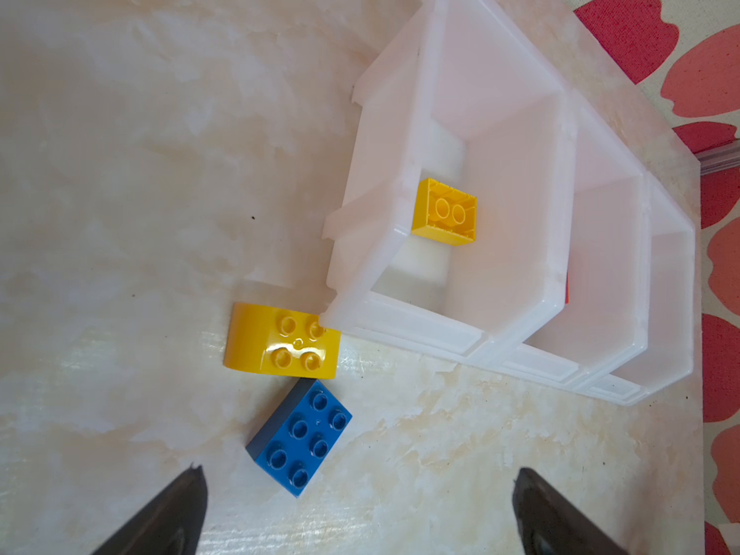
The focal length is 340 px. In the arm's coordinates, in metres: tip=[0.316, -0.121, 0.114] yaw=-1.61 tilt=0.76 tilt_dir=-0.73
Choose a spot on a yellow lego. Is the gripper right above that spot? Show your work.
Yellow lego: at (277, 341)
Spot straight below the gripper: (257, 409)
Error right in the image ≈ 0.004 m
Error up in the image ≈ 0.035 m
Image right, in the arm's axes = (cos(yaw), sin(yaw)) = (cos(-1.61), sin(-1.61)) = (-0.039, -0.999)
Image up, in the arm's axes = (-sin(yaw), cos(yaw)) = (0.999, -0.039)
Move = error right · image right + error up · image up = 0.004 · (-0.039, -0.999) + 0.035 · (0.999, -0.039) = (0.035, -0.005) m
New position = tip + move = (0.316, -0.121) + (0.035, -0.005) = (0.351, -0.126) m
Length of the move = √(0.035² + (-0.005)²) = 0.035 m
Lined up (within 0.02 m)? 0.035 ≥ 0.02, so no
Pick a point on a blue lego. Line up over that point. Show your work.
Blue lego: at (291, 445)
Spot straight below the gripper: (257, 409)
Error right in the image ≈ 0.013 m
Error up in the image ≈ -0.015 m
Image right, in the arm's axes = (cos(yaw), sin(yaw)) = (cos(-1.61), sin(-1.61)) = (-0.039, -0.999)
Image up, in the arm's axes = (-sin(yaw), cos(yaw)) = (0.999, -0.039)
Move = error right · image right + error up · image up = 0.013 · (-0.039, -0.999) + (-0.015) · (0.999, -0.039) = (-0.015, -0.012) m
New position = tip + move = (0.316, -0.121) + (-0.015, -0.012) = (0.301, -0.133) m
Length of the move = √((-0.015)² + (-0.012)²) = 0.019 m
Lined up before moving (within 0.02 m)? 0.019 < 0.02, so yes
